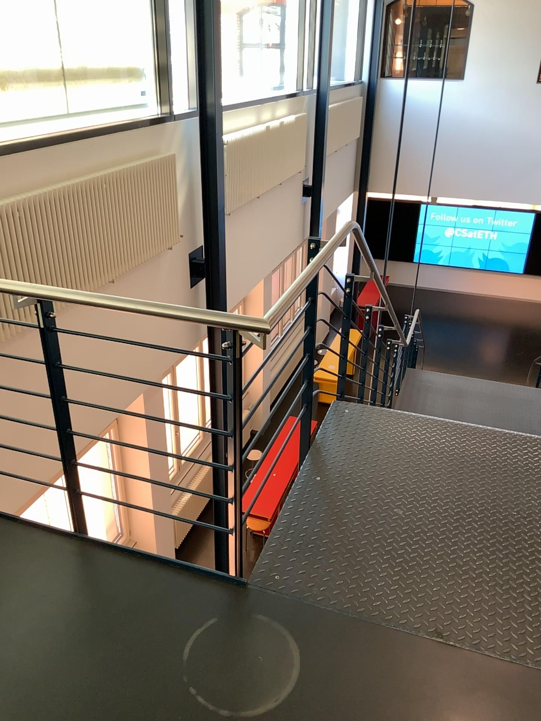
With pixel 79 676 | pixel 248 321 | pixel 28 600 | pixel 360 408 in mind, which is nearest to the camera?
pixel 248 321

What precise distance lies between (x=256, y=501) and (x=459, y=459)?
103 centimetres

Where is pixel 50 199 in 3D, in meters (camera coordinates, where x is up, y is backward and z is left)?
(0.91, -3.56, 1.30)

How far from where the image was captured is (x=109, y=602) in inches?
76.6

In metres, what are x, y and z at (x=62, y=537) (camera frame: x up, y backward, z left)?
(-0.68, -2.21, 0.77)

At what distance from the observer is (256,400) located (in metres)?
1.89

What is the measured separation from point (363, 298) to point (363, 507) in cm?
177

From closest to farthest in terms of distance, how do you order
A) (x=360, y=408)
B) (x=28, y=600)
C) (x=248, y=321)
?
(x=248, y=321) → (x=28, y=600) → (x=360, y=408)

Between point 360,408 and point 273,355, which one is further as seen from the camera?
point 360,408

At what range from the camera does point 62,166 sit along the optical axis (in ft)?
12.3

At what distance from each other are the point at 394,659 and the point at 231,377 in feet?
3.17

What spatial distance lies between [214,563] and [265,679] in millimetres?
461

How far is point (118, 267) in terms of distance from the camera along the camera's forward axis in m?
4.41

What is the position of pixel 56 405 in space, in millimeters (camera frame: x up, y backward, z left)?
(-188, -2123, 755)

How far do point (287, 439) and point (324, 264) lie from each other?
30.2 inches

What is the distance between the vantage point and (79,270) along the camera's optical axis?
3.92 m

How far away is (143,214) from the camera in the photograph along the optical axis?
4.70 metres

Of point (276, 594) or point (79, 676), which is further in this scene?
point (276, 594)

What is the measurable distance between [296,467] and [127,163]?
2.86 m

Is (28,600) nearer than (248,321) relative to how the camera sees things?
No

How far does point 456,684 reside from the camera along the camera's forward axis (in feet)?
5.63

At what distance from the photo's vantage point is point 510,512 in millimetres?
2357

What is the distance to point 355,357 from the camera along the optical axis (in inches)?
179
